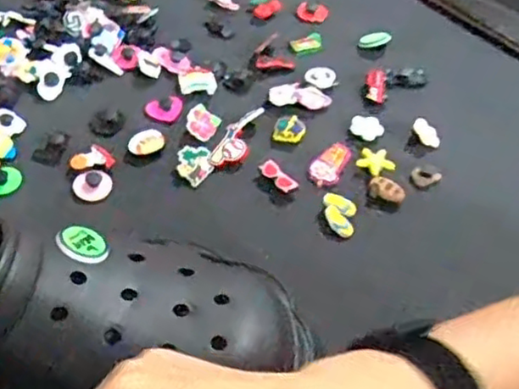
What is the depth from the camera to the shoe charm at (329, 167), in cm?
47.4
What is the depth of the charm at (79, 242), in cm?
33.3
